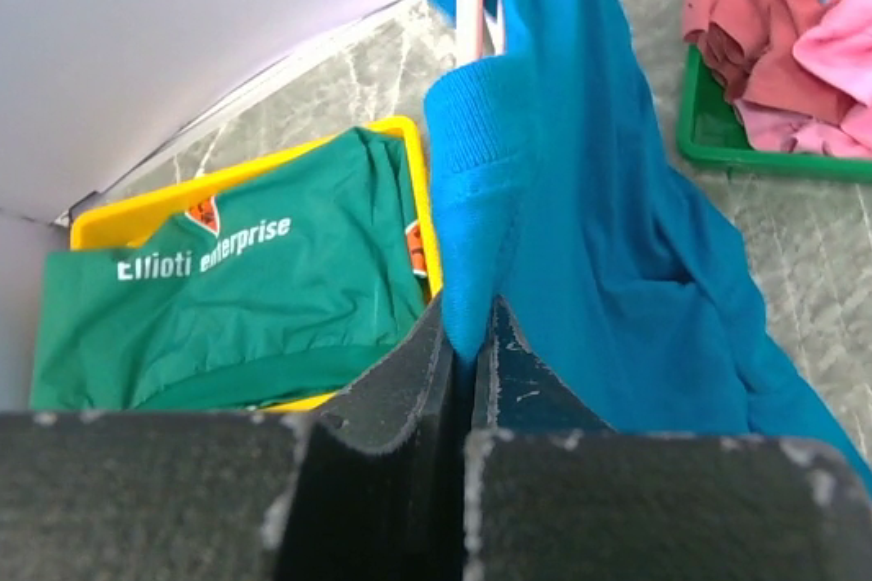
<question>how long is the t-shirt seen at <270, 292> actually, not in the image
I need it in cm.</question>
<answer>35.9 centimeters</answer>
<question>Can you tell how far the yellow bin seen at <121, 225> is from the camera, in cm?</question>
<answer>64.6 centimeters</answer>
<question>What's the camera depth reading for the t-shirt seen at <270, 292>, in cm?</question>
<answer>59.3 centimeters</answer>
